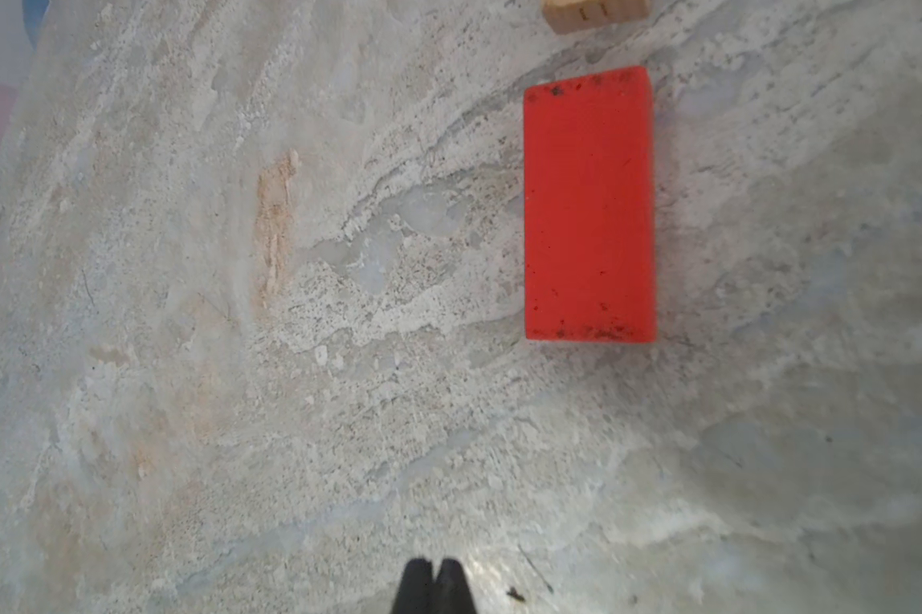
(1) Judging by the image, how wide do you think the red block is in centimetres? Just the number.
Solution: 3.0
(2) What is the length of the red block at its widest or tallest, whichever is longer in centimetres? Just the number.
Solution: 6.0
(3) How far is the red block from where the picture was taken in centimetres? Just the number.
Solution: 12.9
